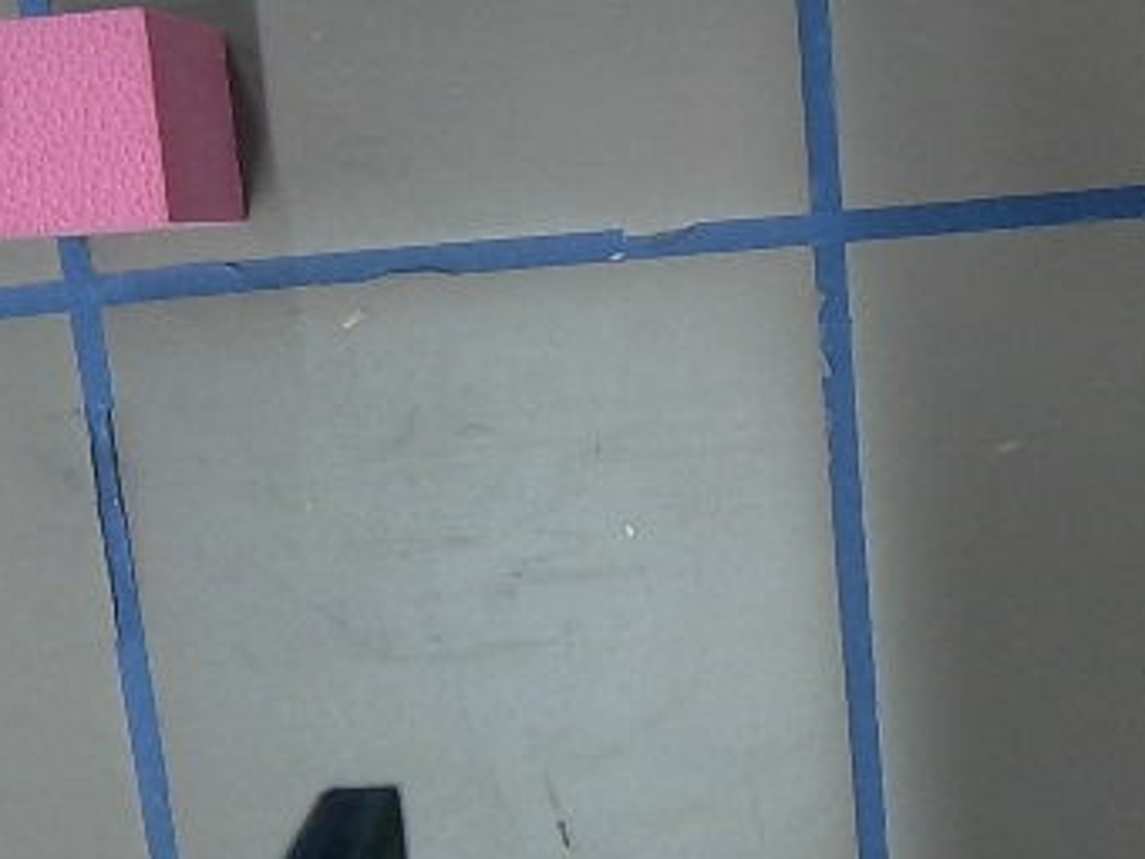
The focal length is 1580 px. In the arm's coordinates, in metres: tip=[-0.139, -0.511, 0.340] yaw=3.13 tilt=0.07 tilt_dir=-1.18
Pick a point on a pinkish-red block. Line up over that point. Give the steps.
Pinkish-red block: pixel (89, 119)
Going straight down, the gripper lands at: (855, 391)
Gap right in the picture ≈ -0.214 m
Gap up in the picture ≈ 0.085 m
Picture right, in the arm's axes = (cos(yaw), sin(yaw)) = (cos(3.13), sin(3.13)) = (-1.000, 0.012)
Picture up, in the arm's axes = (-sin(yaw), cos(yaw)) = (-0.012, -1.000)
Move = gap right · picture right + gap up · picture up = -0.214 · (-1.000, 0.012) + 0.085 · (-0.012, -1.000) = (0.213, -0.088) m
Target = tip + move = (-0.139, -0.511) + (0.213, -0.088) = (0.074, -0.599) m
Distance to move = √(0.213² + (-0.088)²) = 0.230 m
Lined up before the move (within 0.02 m)? 0.230 ≥ 0.02, so no
